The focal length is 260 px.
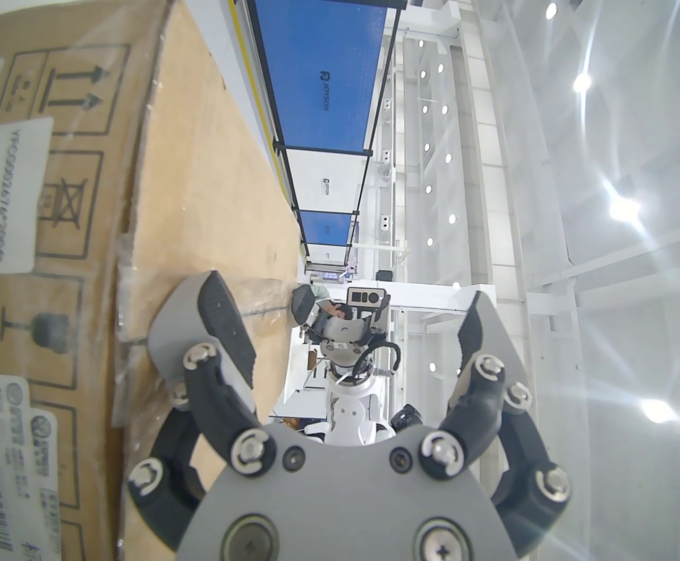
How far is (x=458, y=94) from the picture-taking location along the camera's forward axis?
5.815 meters

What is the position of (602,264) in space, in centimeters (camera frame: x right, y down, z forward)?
(354.9, -21.9, 331.4)

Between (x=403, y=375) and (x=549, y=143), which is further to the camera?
(x=403, y=375)

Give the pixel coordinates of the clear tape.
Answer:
(255, 302)

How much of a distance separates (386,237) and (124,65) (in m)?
6.607

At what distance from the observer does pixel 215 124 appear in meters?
0.115

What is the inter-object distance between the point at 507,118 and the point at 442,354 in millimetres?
5145

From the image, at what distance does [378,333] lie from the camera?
12.73 inches

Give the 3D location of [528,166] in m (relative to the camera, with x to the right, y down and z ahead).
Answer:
(3.260, -2.055, 4.413)

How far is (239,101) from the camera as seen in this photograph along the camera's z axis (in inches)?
75.16

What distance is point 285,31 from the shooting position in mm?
1806

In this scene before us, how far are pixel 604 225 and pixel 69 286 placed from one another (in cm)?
492.1

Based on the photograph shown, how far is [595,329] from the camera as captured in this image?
3464mm

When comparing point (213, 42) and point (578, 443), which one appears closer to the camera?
point (213, 42)

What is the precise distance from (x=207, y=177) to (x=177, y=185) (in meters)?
0.023

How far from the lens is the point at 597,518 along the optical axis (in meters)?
3.038

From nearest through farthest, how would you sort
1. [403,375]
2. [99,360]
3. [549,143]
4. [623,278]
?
[99,360] → [623,278] → [549,143] → [403,375]

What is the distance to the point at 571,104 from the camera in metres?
3.604

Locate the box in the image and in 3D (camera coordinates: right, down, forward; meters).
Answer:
(213, 185), at (-0.063, -0.045, 0.118)
